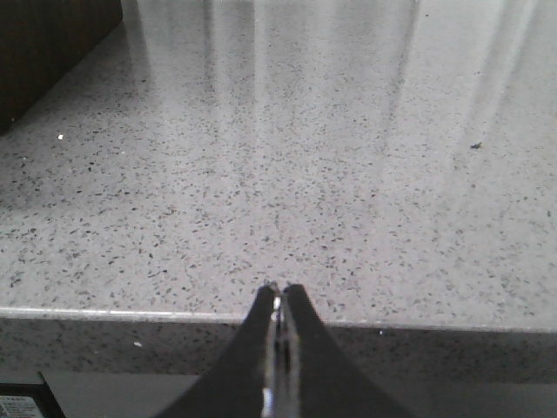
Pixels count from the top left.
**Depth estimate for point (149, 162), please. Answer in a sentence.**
I'd say 9.6 in.

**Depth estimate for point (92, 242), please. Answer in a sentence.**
I'd say 7.5 in.

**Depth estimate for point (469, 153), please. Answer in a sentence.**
I'd say 10.4 in.

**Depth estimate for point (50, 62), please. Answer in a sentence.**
I'd say 12.1 in.

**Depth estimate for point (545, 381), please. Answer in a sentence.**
I'd say 6.8 in.

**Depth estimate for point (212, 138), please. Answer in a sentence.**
I'd say 10.5 in.

